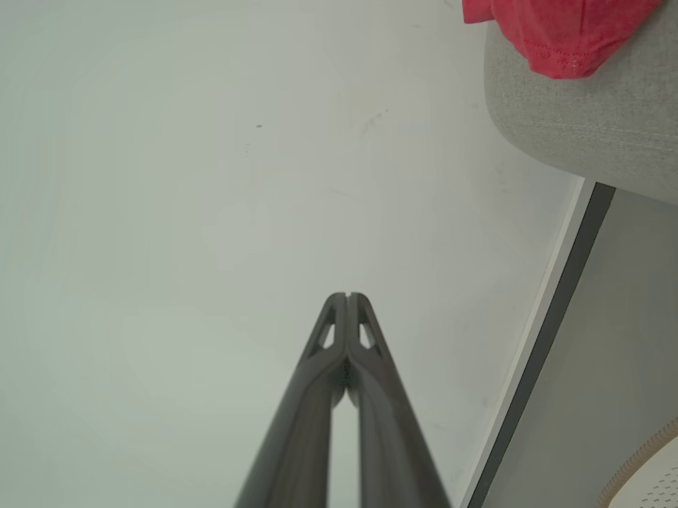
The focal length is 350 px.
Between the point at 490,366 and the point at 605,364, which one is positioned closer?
the point at 605,364

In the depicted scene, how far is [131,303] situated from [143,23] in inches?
17.08

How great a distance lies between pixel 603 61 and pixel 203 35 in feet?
1.574

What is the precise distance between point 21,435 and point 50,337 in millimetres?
299

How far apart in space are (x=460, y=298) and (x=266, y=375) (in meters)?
0.413

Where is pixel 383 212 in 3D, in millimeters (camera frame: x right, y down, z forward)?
(69, -71, 579)

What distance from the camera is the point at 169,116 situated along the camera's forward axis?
1.692 ft

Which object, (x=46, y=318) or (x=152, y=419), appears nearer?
(x=46, y=318)

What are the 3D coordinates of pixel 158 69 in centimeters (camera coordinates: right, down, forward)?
(-25.1, -25.5, 49.4)

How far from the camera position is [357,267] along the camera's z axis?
2.010ft

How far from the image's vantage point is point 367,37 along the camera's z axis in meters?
0.490

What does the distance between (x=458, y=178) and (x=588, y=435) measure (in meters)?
0.523

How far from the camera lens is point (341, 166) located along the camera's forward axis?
55.0 centimetres

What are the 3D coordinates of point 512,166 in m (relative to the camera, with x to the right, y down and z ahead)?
(0.277, -0.143, 0.561)

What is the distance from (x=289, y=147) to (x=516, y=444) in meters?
0.838

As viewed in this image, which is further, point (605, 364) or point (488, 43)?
point (605, 364)

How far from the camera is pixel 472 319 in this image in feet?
2.179

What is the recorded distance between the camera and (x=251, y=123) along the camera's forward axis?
1.718 feet

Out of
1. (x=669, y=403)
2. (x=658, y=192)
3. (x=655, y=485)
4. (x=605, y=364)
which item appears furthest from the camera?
(x=605, y=364)

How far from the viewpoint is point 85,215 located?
560 mm

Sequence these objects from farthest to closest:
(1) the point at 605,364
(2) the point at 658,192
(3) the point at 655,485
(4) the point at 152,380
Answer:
(4) the point at 152,380
(1) the point at 605,364
(3) the point at 655,485
(2) the point at 658,192

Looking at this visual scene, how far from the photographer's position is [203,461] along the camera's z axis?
77.3 centimetres

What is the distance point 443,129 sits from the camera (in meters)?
0.537
